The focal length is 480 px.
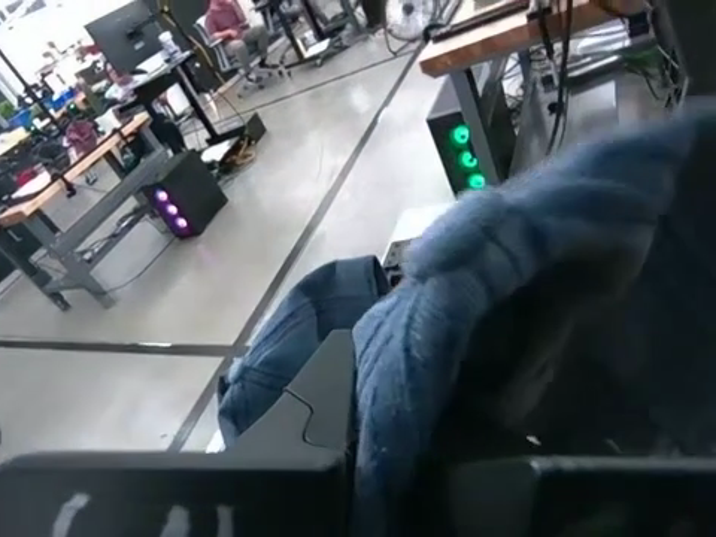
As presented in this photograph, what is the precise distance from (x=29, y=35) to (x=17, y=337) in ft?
8.679

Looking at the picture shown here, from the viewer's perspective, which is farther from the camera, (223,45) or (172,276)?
(223,45)

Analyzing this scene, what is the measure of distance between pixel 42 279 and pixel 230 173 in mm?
1756

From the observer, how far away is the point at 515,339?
0.348ft

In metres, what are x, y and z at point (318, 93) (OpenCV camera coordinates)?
(-0.420, -1.818, 5.006)

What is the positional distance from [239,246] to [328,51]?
3.556 meters

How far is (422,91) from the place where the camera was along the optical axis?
3.850 m

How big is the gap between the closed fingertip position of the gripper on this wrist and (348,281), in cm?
27.6

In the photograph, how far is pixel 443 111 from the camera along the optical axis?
2.059m

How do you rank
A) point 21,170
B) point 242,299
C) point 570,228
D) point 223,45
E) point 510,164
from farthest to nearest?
point 223,45
point 21,170
point 242,299
point 510,164
point 570,228

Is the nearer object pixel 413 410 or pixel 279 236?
pixel 413 410

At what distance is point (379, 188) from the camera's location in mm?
2905

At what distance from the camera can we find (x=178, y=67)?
3.821 m

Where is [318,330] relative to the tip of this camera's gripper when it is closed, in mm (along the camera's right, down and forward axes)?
(-33, 29, 269)

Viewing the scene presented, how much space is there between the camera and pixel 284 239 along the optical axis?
291.0cm

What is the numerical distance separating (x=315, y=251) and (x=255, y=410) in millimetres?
2316

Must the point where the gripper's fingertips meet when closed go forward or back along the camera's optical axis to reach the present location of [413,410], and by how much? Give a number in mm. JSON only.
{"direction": "back", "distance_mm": 39}

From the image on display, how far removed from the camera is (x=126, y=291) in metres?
3.257

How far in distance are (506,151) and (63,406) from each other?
2.548 m

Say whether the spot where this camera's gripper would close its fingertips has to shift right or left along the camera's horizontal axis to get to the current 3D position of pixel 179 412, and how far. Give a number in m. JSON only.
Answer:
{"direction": "left", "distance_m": 0.785}

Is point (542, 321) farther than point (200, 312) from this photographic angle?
No

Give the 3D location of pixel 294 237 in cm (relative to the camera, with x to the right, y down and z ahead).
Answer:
(-38.2, -18.1, 285.7)

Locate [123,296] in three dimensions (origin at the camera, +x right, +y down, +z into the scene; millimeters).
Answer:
(-1630, 191, 3215)

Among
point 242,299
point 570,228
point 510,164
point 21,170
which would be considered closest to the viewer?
point 570,228

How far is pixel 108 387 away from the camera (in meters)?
2.427

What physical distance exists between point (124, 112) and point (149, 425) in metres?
2.489

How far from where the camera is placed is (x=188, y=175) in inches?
136.00
